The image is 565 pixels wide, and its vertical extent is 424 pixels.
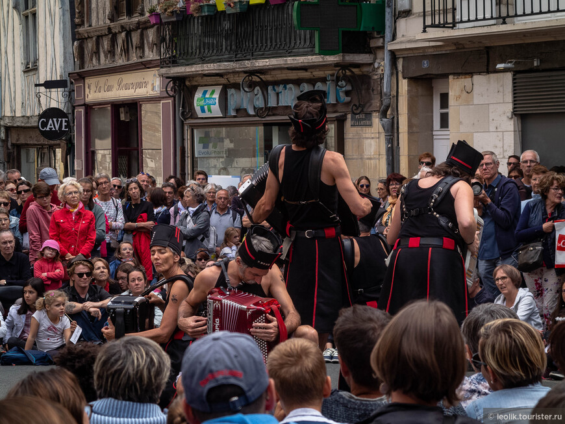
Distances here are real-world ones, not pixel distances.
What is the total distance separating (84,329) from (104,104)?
15.6 meters

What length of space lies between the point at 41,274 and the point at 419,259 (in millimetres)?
5494

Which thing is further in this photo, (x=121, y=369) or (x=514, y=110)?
(x=514, y=110)

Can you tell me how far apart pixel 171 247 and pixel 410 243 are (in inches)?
65.3

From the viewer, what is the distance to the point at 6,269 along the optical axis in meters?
10.2

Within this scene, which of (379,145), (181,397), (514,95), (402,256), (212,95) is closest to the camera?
(181,397)

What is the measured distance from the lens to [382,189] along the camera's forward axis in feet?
39.0

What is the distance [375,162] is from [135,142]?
29.3 ft

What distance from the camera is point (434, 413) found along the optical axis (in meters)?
2.88

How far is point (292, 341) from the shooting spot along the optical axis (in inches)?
137

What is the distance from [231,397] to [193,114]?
18.5 metres

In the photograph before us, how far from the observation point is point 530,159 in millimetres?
10414

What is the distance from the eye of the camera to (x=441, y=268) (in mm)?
5637

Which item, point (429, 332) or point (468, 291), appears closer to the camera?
point (429, 332)

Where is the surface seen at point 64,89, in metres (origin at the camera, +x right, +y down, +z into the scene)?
(-6.40, -3.59, 25.16)

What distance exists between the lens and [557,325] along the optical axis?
3672mm

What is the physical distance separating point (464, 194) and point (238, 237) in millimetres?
5673

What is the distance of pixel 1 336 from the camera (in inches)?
351

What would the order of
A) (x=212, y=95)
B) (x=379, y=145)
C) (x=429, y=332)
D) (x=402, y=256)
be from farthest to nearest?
(x=212, y=95), (x=379, y=145), (x=402, y=256), (x=429, y=332)

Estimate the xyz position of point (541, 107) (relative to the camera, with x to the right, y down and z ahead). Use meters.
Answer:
(4.10, -1.66, 13.55)

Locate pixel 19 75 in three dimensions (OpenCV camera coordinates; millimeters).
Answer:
(-8576, -4452, 27953)

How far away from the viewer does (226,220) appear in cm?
1164

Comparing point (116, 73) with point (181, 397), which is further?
point (116, 73)
